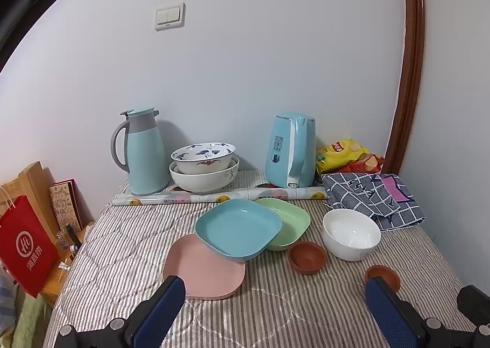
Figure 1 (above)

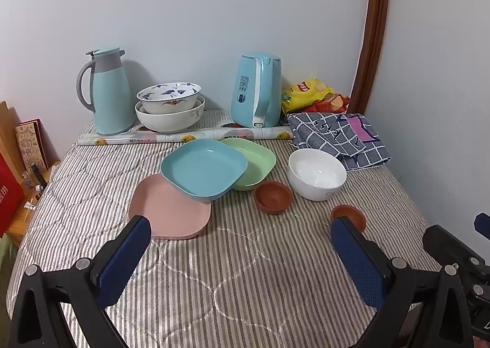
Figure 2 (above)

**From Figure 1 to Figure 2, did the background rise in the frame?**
yes

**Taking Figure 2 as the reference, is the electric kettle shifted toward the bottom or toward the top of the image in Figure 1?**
toward the bottom

